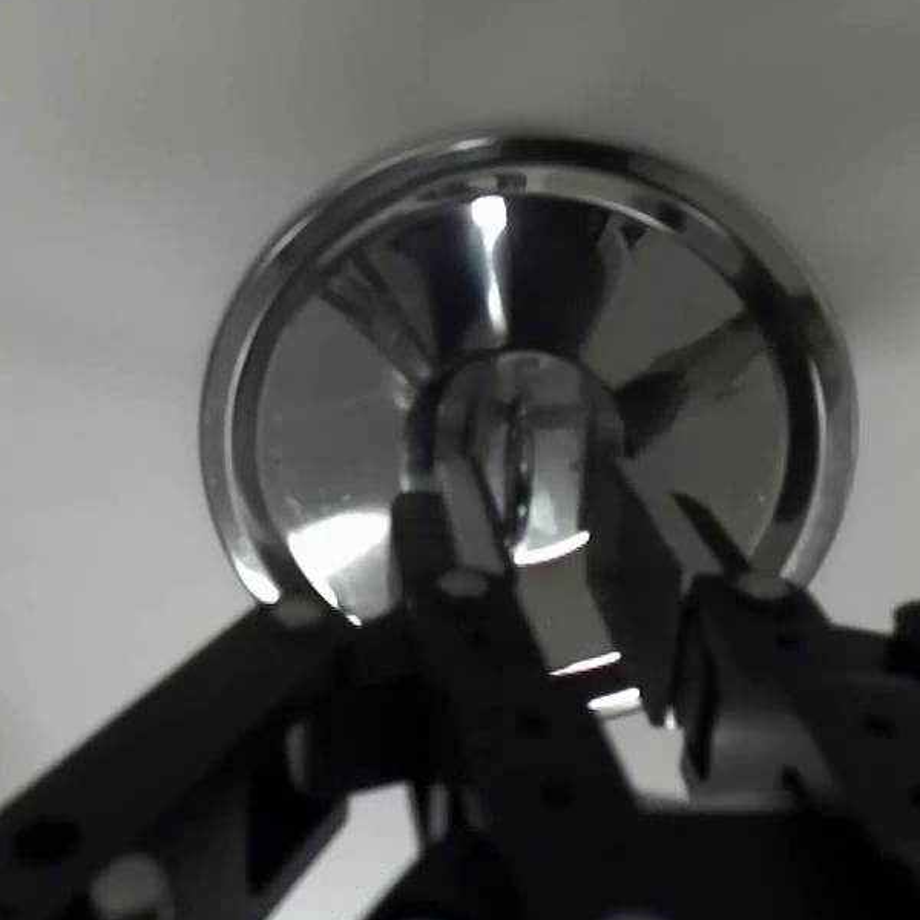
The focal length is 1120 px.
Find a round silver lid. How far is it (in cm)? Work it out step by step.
Position in the image: (538, 272)
Edges: (222, 325), (849, 465)
Size in pixels = sqrt((849 - 222)**2 + (465 - 325)**2) = 642 px
Real size ~ 9.9 cm
Distance from the camera = focal length * real size / size in pixels = 1120 * 9.9 / 642 = 17.3 cm
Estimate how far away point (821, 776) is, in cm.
9.6
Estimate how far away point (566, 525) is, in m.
0.177
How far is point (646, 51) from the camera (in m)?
0.162
